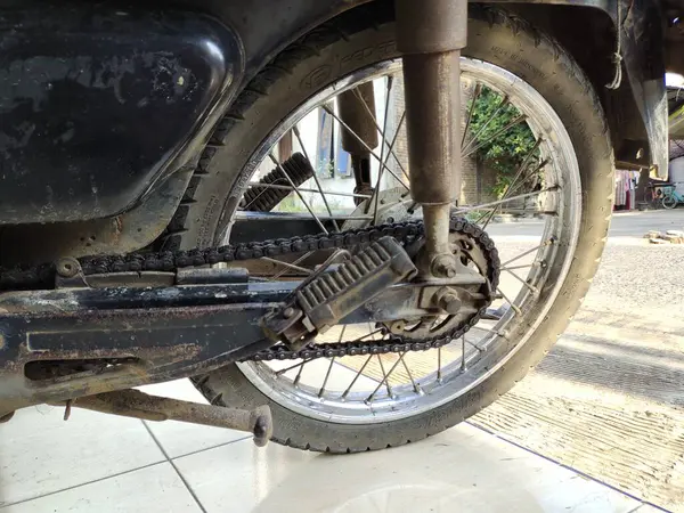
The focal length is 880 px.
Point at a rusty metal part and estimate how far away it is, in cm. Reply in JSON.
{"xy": [180, 410], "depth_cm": 90.0}
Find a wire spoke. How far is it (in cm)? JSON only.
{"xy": [381, 149], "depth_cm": 107.3}
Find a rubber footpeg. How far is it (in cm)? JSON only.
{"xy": [339, 293], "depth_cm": 83.3}
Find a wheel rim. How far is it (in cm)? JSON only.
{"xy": [510, 304], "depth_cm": 115.1}
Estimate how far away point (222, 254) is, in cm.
89.1
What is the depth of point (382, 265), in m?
0.845
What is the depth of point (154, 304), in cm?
83.1
